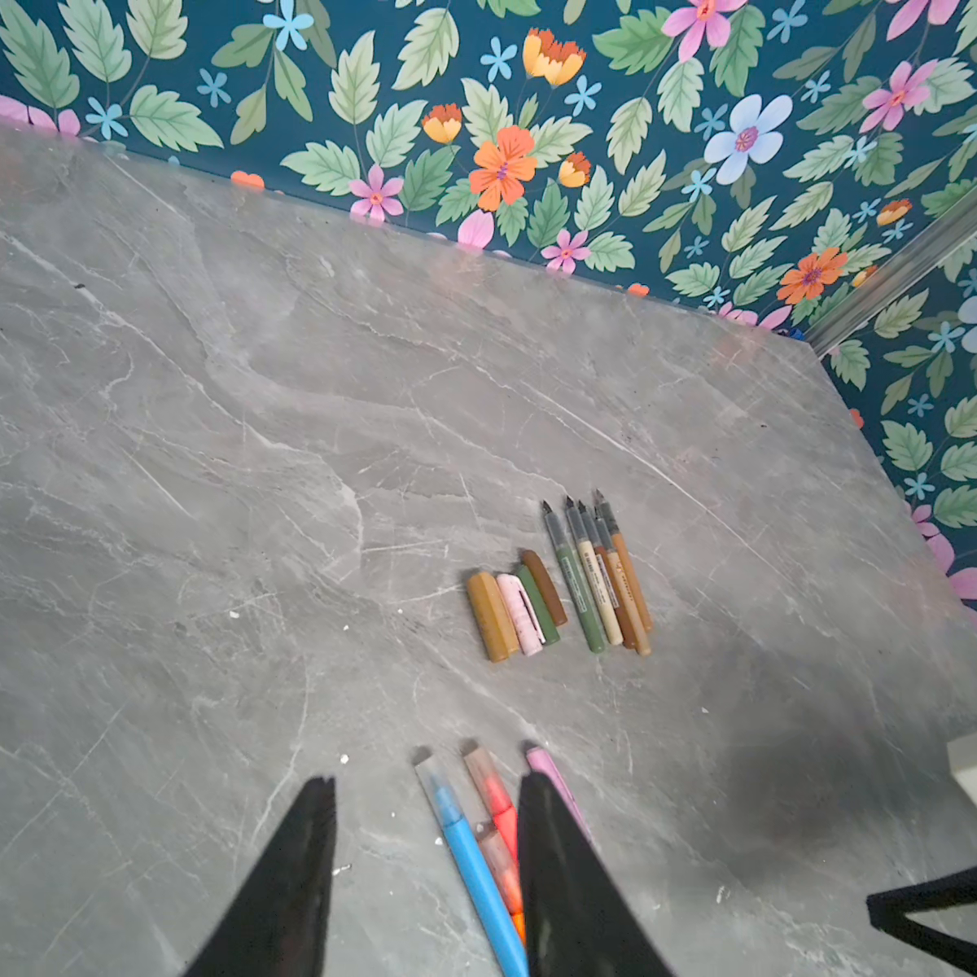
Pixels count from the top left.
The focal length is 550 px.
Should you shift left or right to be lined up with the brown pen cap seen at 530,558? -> right
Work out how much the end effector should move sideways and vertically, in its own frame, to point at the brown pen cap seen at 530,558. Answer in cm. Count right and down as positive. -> [8.2, 14.4]
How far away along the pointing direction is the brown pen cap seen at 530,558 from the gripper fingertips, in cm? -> 29.8
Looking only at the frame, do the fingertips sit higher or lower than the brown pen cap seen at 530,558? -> lower
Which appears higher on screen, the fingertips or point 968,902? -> the fingertips
